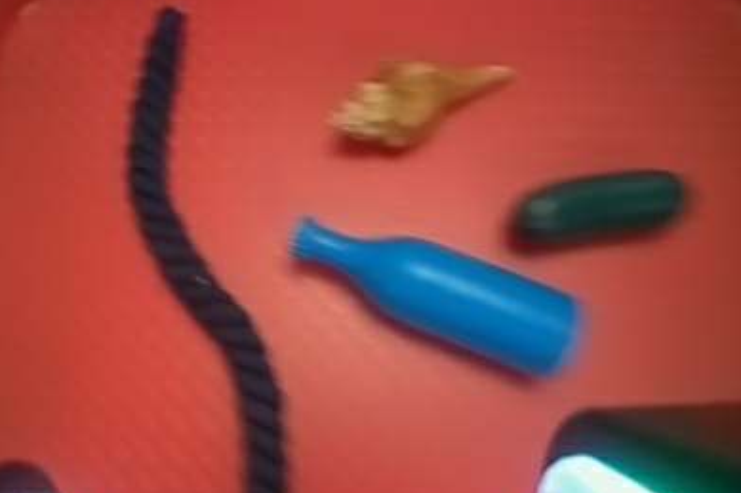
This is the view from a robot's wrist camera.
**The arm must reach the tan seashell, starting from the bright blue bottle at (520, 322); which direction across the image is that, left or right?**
left

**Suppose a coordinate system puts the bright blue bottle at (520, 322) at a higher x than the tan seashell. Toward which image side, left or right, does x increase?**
right

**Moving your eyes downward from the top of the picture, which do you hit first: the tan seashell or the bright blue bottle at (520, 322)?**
the tan seashell

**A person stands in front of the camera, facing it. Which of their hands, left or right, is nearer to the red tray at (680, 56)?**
left

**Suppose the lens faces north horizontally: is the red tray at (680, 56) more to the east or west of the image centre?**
east

